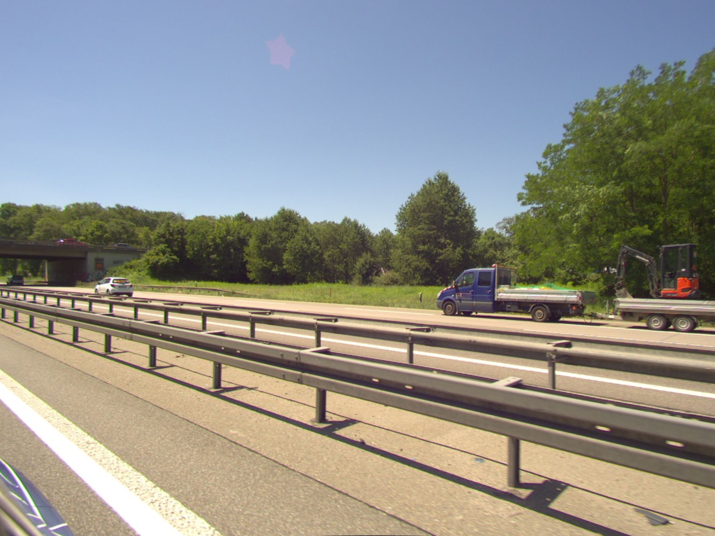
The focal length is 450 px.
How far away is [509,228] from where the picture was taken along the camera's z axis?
29870mm

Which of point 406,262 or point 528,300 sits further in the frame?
point 406,262

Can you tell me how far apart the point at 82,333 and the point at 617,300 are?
1731cm

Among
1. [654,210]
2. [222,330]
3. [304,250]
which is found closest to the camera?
[222,330]

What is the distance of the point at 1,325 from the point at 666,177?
97.8ft

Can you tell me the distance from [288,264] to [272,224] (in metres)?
8.79

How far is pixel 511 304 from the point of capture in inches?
747

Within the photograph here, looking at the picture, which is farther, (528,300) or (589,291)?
(528,300)

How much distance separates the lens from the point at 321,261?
77748mm

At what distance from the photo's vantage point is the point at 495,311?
64.0ft

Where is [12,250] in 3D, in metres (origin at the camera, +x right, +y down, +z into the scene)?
(-54.56, -2.63, 72.98)

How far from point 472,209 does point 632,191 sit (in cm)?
3130

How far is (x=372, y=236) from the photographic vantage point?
3142 inches

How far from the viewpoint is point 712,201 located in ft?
69.6

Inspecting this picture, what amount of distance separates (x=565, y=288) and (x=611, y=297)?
8.01ft

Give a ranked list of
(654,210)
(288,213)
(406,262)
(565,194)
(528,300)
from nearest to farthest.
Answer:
(528,300) → (565,194) → (654,210) → (406,262) → (288,213)

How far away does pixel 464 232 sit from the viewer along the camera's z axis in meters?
53.4

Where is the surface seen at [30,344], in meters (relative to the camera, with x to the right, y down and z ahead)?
(-6.85, 1.56, 9.66)

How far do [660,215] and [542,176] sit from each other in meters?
8.42

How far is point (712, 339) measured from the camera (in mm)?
12846

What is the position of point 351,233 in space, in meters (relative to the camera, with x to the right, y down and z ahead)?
(-0.99, -5.91, 78.30)

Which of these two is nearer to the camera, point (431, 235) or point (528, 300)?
point (528, 300)

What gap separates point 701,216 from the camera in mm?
24774
